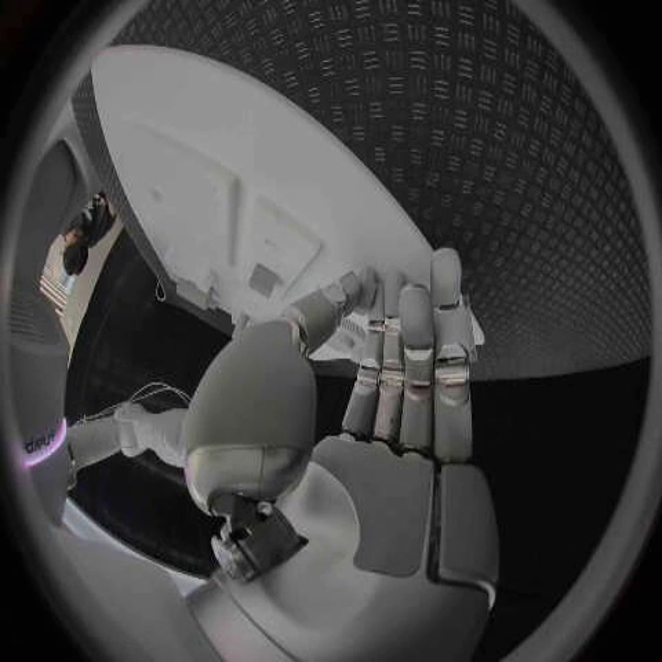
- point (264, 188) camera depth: 9.6 cm.
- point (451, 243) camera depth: 9.2 cm.
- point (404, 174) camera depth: 7.3 cm.
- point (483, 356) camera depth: 17.3 cm.
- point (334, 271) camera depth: 14.2 cm.
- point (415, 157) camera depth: 6.5 cm.
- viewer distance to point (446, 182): 6.8 cm.
